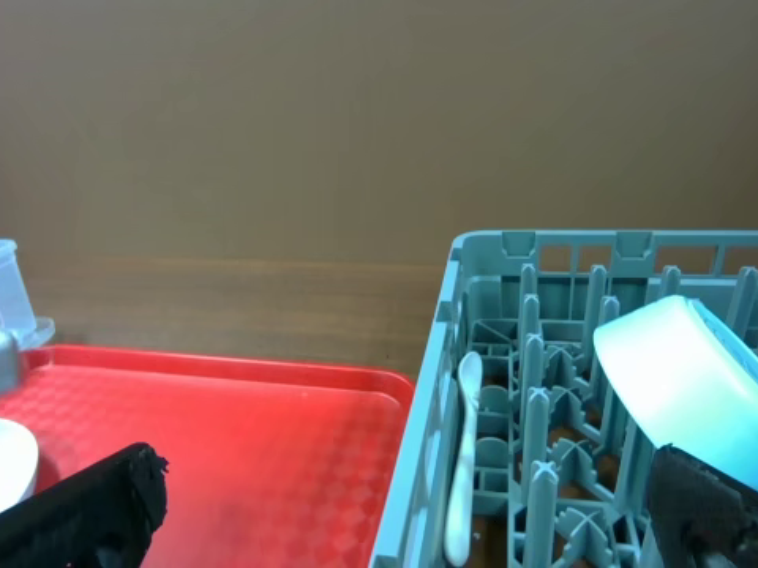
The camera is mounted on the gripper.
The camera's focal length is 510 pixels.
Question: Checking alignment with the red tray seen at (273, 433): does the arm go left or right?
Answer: Left

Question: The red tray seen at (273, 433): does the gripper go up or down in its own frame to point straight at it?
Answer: Down

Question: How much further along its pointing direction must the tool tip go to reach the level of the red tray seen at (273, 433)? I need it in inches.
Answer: 9.1 inches

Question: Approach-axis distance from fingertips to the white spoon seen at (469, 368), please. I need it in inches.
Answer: 9.5 inches

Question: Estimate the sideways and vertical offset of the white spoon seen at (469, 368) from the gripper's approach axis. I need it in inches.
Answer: Right 1.8 inches / down 5.5 inches

